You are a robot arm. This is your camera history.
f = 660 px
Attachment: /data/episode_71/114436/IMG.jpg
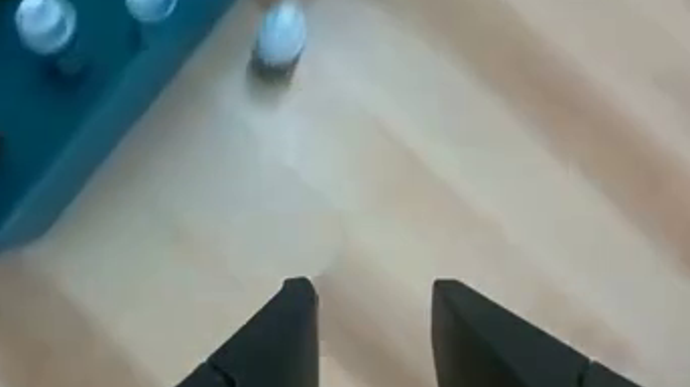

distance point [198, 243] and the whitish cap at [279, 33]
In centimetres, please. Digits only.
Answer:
8.7
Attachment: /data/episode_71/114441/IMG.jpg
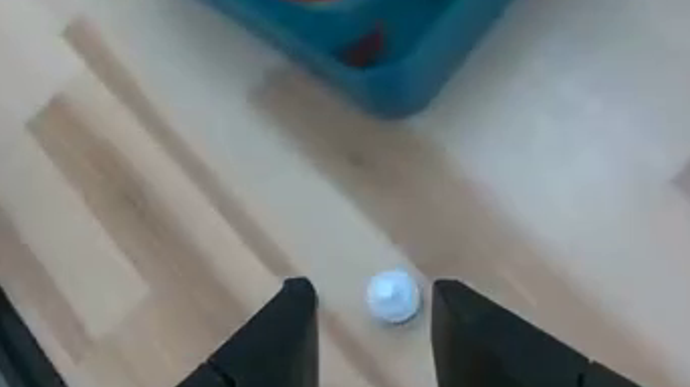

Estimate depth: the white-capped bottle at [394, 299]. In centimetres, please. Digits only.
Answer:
21.4
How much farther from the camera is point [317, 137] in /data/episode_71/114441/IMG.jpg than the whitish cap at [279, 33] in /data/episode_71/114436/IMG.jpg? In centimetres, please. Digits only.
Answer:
4.9
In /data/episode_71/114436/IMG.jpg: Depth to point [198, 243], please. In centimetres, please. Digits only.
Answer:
25.6
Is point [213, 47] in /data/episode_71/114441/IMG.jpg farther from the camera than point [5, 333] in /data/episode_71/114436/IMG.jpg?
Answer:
yes
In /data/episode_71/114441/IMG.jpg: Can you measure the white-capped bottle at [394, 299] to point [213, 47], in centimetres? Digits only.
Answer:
15.8
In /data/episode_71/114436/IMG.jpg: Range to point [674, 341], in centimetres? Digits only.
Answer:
28.3
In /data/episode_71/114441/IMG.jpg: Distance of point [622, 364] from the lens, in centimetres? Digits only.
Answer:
23.8
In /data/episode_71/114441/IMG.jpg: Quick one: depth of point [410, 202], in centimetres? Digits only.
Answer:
26.8
